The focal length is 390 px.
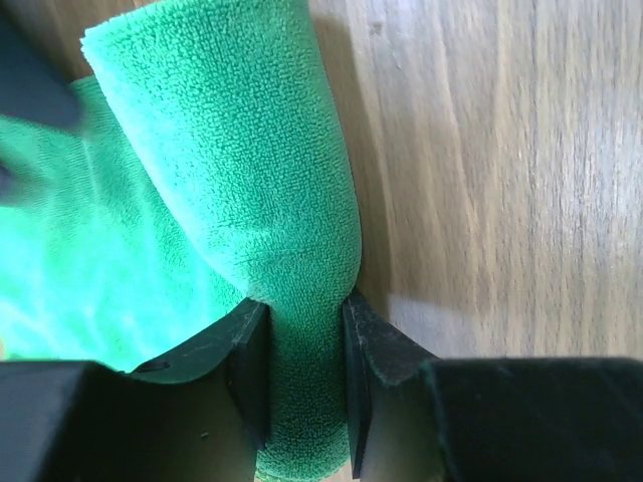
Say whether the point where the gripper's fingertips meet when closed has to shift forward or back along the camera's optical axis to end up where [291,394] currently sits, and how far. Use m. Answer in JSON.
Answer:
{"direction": "back", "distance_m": 0.029}

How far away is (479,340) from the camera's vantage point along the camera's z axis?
0.149 m

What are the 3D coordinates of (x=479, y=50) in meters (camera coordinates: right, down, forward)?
(0.047, -0.059, 0.117)

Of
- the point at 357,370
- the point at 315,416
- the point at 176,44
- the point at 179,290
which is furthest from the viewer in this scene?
the point at 179,290

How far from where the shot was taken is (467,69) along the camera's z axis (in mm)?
120

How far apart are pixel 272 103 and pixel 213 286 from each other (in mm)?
87

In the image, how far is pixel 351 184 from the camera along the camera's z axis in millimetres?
134

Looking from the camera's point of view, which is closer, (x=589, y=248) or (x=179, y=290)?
(x=589, y=248)

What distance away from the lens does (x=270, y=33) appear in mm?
107

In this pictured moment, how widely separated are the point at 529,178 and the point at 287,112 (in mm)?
79

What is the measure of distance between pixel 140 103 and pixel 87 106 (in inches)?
2.99

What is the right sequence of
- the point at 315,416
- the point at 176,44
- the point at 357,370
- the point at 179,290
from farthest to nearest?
the point at 179,290
the point at 315,416
the point at 176,44
the point at 357,370

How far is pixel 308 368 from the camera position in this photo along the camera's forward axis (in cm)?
12.1

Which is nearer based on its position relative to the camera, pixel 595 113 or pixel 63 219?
pixel 595 113

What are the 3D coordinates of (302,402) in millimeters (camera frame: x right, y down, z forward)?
(-7, 48, 121)

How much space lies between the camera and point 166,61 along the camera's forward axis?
0.102 metres

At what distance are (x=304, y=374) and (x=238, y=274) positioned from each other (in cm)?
3.7

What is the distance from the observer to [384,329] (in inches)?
3.75

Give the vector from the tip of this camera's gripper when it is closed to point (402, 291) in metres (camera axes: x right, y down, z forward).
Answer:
(0.036, 0.001, 0.003)

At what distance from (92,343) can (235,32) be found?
0.597ft

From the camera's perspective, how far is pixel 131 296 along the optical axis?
0.190 meters

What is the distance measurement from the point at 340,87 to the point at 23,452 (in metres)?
0.129

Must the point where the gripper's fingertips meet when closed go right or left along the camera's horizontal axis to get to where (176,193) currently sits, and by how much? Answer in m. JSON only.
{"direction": "left", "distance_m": 0.038}

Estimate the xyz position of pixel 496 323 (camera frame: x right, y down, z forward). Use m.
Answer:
(0.064, 0.029, 0.144)

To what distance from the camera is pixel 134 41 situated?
100 mm

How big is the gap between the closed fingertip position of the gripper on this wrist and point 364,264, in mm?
24

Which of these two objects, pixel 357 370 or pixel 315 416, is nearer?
pixel 357 370
